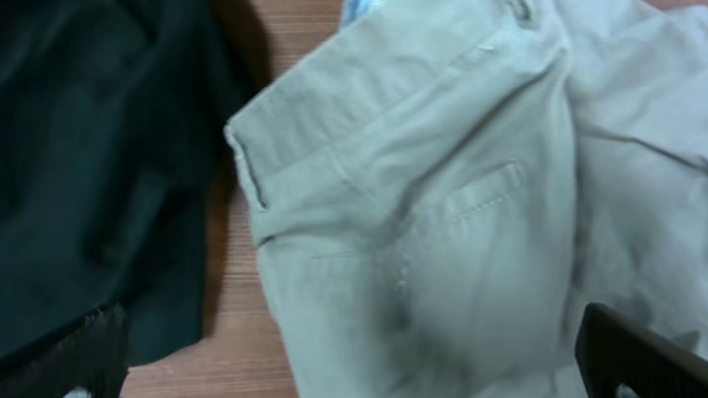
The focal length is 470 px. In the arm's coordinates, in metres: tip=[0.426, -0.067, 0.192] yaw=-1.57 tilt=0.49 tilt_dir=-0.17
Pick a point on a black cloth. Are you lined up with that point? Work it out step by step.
Black cloth: pixel (76, 87)
Where the gripper would land: (329, 235)
Offset right in the picture ≈ -0.119 m
Offset up in the picture ≈ 0.069 m
Picture right, in the arm's axes = (cos(yaw), sin(yaw)) = (cos(-1.57), sin(-1.57)) = (0.001, -1.000)
Picture up, in the arm's axes = (-sin(yaw), cos(yaw)) = (1.000, 0.001)
Move = offset right × picture right + offset up × picture up = -0.119 × (0.001, -1.000) + 0.069 × (1.000, 0.001) = (0.069, 0.119) m
Target = tip + move = (0.426, -0.067) + (0.069, 0.119) = (0.495, 0.052) m
Distance to move = √(0.069² + 0.119²) = 0.138 m
Lined up (within 0.02 m)? 0.138 ≥ 0.02, so no
